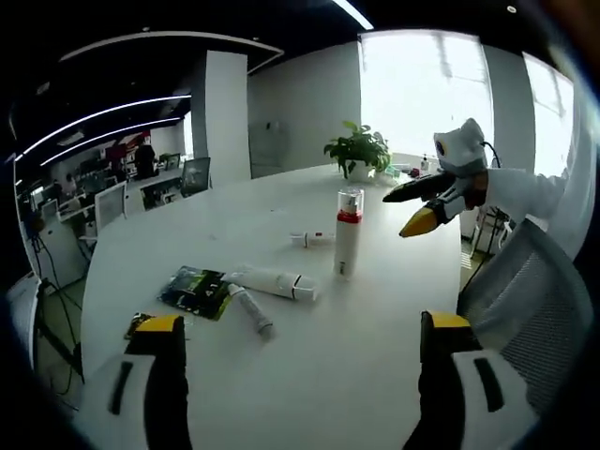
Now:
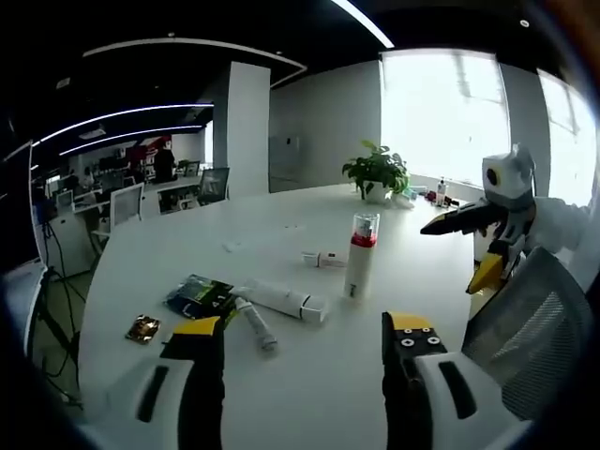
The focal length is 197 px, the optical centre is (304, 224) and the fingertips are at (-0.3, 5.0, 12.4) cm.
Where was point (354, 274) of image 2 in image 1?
[343, 251]
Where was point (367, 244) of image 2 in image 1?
[353, 220]
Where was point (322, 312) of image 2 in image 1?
[315, 291]
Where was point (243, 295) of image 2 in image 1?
[235, 281]
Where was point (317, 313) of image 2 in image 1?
[309, 292]
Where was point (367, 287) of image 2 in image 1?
[356, 263]
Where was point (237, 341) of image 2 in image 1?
[233, 327]
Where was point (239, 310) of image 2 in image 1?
[233, 296]
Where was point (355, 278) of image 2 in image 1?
[344, 255]
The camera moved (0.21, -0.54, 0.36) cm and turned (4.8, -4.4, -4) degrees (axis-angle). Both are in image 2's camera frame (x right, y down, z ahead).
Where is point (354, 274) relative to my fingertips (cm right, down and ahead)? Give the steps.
In image 1: (343, 251)
Lens distortion: small
Corrected for the turn = (343, 251) rotated by (-4.8, 4.4, 4) degrees = (357, 272)
Disparity in x = 357 - 354 = 3 px, too small to triangulate
Depth by eye ≈ 31.5 cm
Right of the camera ≈ 8.5 cm
Down from the camera ≈ 8.4 cm
Offset = (right, down, depth) - fingertips = (8.5, 8.4, 31.5) - (-0.3, 5.0, 12.4) = (8.8, 3.4, 19.1) cm
Between the fingers? no
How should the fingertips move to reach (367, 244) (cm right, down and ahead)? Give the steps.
In image 1: (353, 220)
Lens distortion: small
Corrected for the turn = (353, 220) rotated by (-4.8, 4.4, 4) degrees = (369, 241)
Disparity in y = 241 - 244 = -3 px, too small to triangulate
Depth by eye ≈ 29.4 cm
Right of the camera ≈ 9.8 cm
Down from the camera ≈ 3.1 cm
Offset = (right, down, depth) - fingertips = (9.8, 3.1, 29.4) - (-0.3, 5.0, 12.4) = (10.1, -1.9, 17.0) cm
Between the fingers? no
